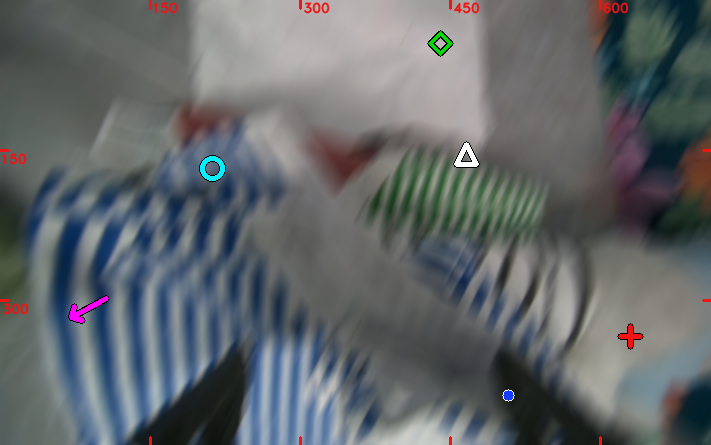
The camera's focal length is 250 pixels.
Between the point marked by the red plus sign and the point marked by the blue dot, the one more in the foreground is the point marked by the blue dot.
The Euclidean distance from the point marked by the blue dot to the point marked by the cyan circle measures 5.2 inches.
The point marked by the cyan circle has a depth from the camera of 3.9 inches.
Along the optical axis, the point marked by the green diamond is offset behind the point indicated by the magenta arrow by 4.5 inches.
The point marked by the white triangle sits 9.0 inches from the camera.
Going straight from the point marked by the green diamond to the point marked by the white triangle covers 3.6 inches.
